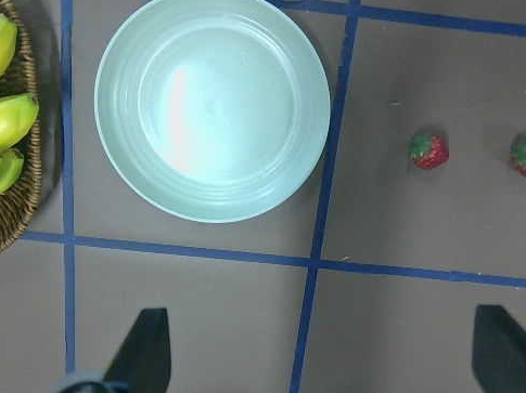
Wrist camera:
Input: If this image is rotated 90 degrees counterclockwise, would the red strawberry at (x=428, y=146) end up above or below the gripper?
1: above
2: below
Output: 1
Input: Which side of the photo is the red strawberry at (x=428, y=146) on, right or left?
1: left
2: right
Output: 2
